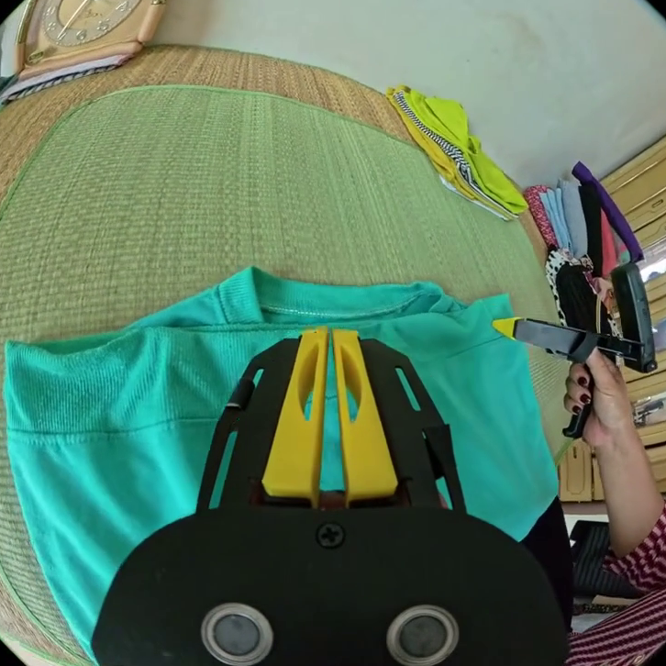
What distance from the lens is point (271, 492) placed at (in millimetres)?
59

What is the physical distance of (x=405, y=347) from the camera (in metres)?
0.244

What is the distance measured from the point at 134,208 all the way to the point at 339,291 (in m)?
0.210

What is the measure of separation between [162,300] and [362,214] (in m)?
0.244

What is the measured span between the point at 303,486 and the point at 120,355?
0.472ft

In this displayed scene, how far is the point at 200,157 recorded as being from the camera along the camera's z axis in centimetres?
22.2

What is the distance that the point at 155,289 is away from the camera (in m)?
0.170

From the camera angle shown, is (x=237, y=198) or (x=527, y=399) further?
(x=527, y=399)

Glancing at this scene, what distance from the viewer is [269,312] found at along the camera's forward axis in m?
0.203

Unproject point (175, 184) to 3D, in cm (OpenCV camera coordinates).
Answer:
(-15.3, -14.6, 20.1)

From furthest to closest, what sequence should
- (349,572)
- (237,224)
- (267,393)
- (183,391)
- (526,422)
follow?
1. (526,422)
2. (237,224)
3. (183,391)
4. (267,393)
5. (349,572)

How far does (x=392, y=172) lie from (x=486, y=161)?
0.381m

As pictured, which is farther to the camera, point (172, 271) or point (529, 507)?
point (529, 507)

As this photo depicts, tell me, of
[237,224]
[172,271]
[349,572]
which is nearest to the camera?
[349,572]

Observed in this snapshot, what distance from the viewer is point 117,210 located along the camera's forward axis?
0.552 feet

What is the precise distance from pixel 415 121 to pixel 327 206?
1.400 feet

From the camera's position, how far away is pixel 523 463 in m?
0.254

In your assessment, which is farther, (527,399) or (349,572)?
(527,399)

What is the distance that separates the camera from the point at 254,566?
3.8 centimetres

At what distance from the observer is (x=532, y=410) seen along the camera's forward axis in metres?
0.292

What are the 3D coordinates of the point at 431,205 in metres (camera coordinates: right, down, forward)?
(0.168, -0.219, 0.392)

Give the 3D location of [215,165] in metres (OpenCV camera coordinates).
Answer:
(-0.126, -0.181, 0.227)

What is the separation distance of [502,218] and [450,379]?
22.37 inches
